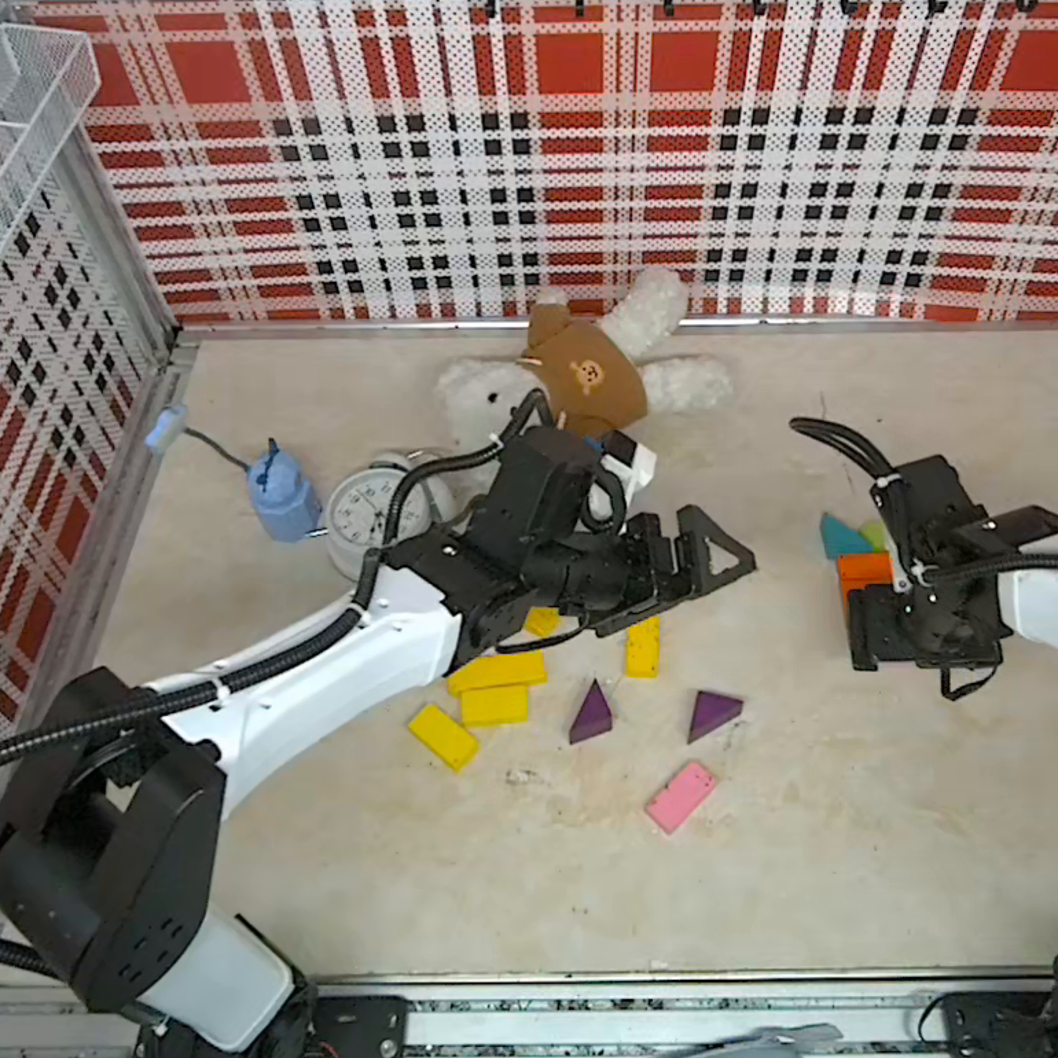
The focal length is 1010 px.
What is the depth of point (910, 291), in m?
1.264
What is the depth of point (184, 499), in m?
1.069
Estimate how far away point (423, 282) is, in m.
1.247
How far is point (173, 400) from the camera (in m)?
1.194
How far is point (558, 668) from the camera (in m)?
0.950
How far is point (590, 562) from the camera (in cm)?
71.2
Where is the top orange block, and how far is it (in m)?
(851, 566), 1.014 m
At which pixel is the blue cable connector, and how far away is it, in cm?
(280, 492), 98.6 cm
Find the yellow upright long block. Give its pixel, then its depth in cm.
(645, 640), 95.8 cm
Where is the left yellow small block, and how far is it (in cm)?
(445, 737), 90.6 cm
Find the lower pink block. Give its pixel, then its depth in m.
(690, 788), 0.872 m
